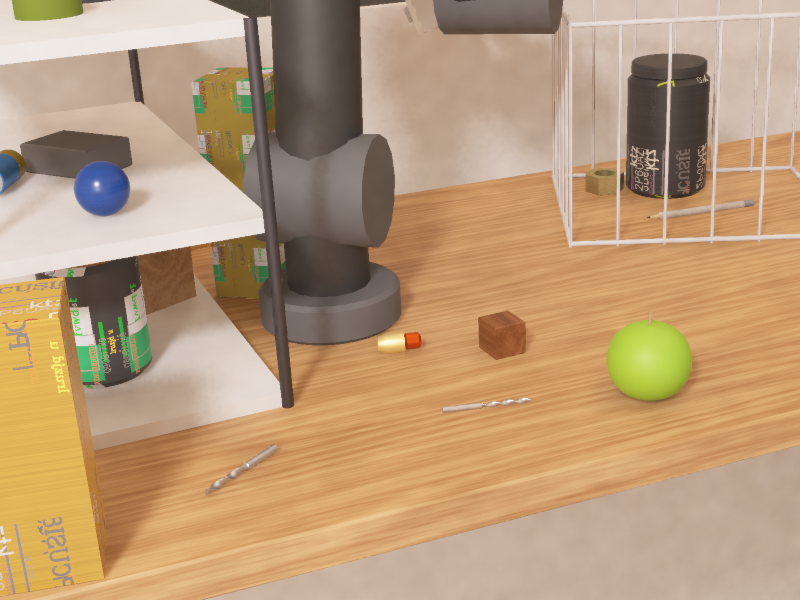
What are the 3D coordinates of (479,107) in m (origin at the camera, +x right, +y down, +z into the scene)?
(0.101, -0.245, 1.506)

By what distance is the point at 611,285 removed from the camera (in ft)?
3.57

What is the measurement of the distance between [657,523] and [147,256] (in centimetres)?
109.6

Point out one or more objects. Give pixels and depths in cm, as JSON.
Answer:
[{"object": "plug", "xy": [398, 342], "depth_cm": 96.2}, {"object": "ball", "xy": [102, 188], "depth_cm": 83.5}]

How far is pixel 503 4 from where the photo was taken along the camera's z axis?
1.03 metres

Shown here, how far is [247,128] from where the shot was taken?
104.1 centimetres

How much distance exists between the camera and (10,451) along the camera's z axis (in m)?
0.65

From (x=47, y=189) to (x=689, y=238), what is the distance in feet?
2.02

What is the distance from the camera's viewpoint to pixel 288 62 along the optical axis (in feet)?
3.11

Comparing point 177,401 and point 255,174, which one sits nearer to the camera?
point 177,401

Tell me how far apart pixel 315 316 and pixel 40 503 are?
354 millimetres

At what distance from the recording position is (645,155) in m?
1.31

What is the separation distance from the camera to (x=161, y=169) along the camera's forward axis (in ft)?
3.19

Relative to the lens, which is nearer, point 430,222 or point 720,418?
point 720,418

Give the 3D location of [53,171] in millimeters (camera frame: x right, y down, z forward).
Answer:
(-283, -105, 968)

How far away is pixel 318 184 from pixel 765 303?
15.80 inches

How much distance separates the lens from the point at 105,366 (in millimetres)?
901

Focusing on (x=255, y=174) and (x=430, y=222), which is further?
(x=430, y=222)
